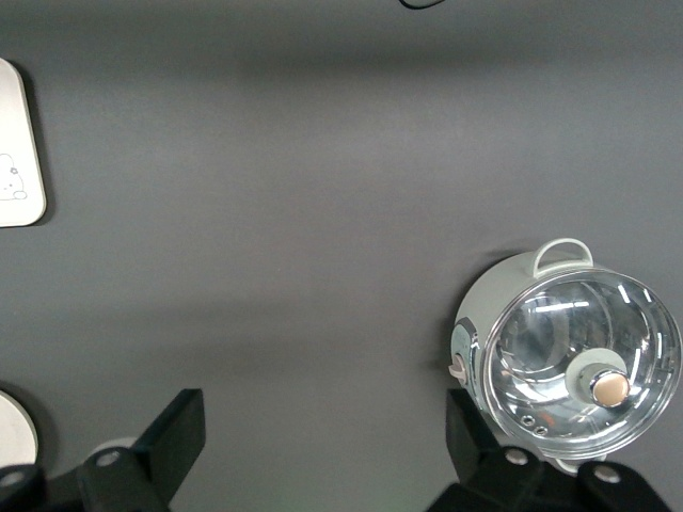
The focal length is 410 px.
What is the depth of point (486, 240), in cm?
60.4
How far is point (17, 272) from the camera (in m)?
0.593
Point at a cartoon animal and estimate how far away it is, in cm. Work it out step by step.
Pixel: (11, 180)
Edges: (13, 161), (13, 198)
Span in pixels = 198 - 161 = 37 px
True span ≈ 5.1 cm
Depth = focal length * true span / span in pixels = 410 * 5.1 / 37 = 56.5 cm
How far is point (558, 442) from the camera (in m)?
0.502
